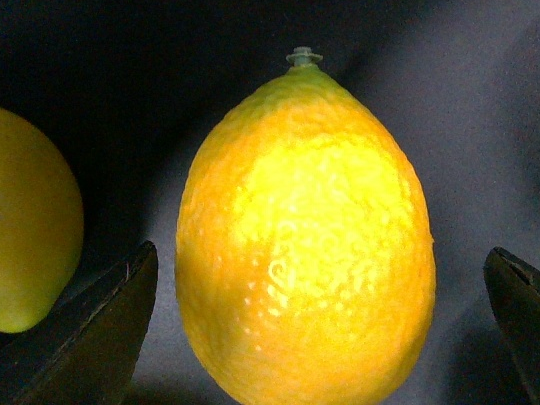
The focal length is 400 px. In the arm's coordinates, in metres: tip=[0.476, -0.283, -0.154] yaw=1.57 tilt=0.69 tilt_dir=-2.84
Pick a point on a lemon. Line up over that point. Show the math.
Lemon: pixel (309, 226)
Where the gripper would land: (319, 259)
Offset right in the picture ≈ 0.003 m
Offset up in the picture ≈ 0.008 m
Picture right, in the arm's axes = (cos(yaw), sin(yaw)) = (cos(1.57), sin(1.57)) = (0.001, 1.000)
Picture up, in the arm's axes = (-sin(yaw), cos(yaw)) = (-1.000, 0.001)
Move = offset right × picture right + offset up × picture up = 0.003 × (0.001, 1.000) + 0.008 × (-1.000, 0.001) = (-0.008, 0.003) m
Goal = tip + move = (0.476, -0.283) + (-0.008, 0.003) = (0.468, -0.280) m
Length of the move = √((-0.008)² + 0.003²) = 0.009 m
Already lined up (within 0.02 m)? 0.009 < 0.02, so yes
